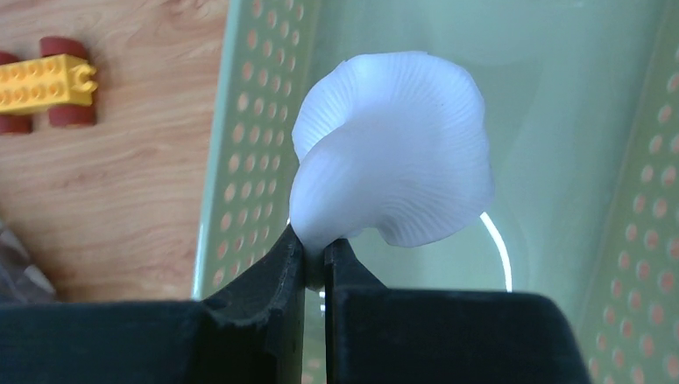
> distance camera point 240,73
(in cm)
~17 centimeters
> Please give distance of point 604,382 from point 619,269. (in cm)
~6 centimeters
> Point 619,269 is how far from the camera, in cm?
~19 centimeters
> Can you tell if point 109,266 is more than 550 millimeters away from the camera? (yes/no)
no
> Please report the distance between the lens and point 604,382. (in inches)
~7 inches
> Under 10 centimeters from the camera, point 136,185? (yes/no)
no
